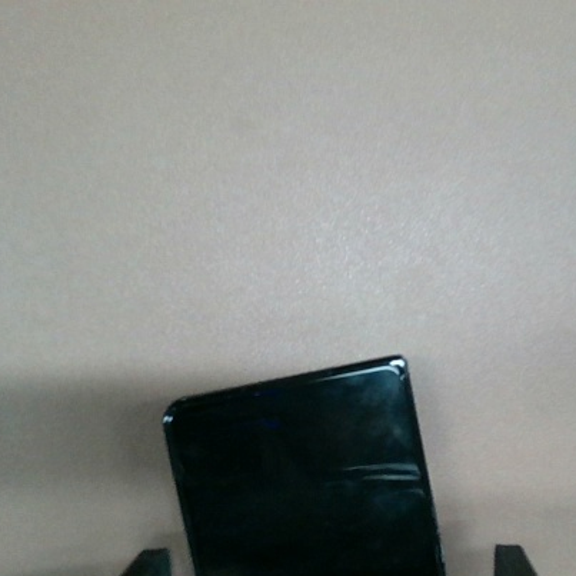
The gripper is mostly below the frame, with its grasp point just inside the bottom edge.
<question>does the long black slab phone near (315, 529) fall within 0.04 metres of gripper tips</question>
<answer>yes</answer>
